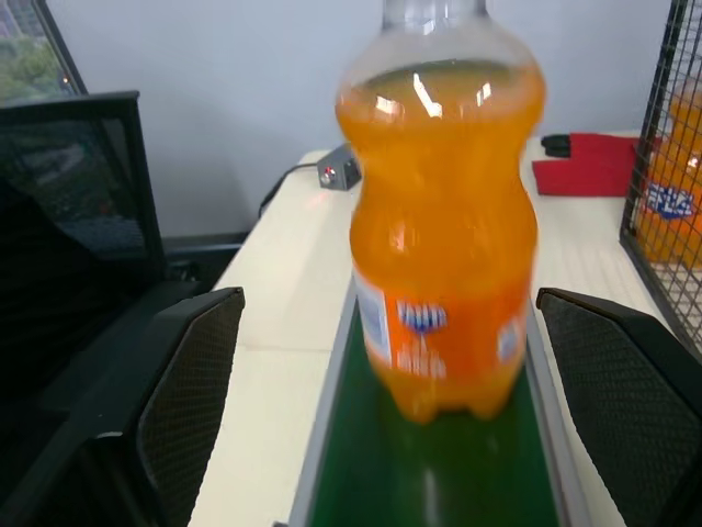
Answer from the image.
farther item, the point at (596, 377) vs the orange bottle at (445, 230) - the orange bottle at (445, 230)
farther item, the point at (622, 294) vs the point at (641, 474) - the point at (622, 294)
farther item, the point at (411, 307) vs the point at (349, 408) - the point at (349, 408)
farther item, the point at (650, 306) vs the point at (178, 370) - the point at (650, 306)
